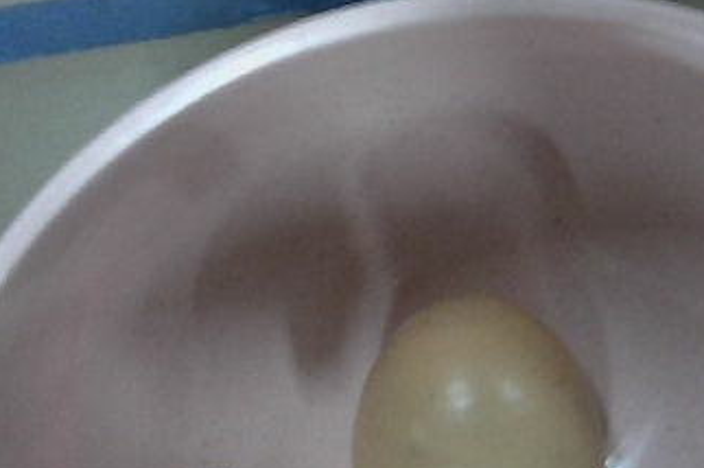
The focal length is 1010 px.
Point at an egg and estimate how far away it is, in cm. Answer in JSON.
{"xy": [482, 420], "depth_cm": 16.0}
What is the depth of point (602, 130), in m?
0.165
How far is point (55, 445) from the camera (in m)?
0.144
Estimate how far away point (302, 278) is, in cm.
17.9
